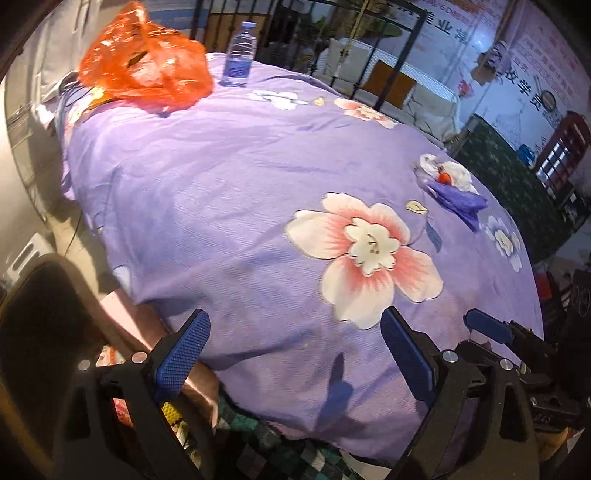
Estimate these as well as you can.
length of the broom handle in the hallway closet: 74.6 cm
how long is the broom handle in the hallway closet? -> The broom handle in the hallway closet is 74.6 cm long.
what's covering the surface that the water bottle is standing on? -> a purple floral cloth
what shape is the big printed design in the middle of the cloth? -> a flower with rounded petals
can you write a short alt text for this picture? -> A robot's grippers reach toward a flower-patterned purple cloth with a plastic bag and a bottle on it.
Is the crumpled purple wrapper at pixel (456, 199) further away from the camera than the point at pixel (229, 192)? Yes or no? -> Yes
